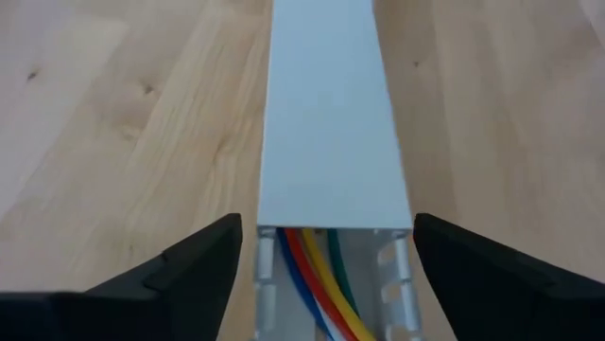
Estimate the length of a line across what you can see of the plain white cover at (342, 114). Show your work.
Real span ≈ 4.9 cm
Opposite edges: (266, 114), (391, 114)
Apparent span = 391 − 266 = 125 px
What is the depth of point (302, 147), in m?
0.11
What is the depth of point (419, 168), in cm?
16.7
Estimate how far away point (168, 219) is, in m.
0.14
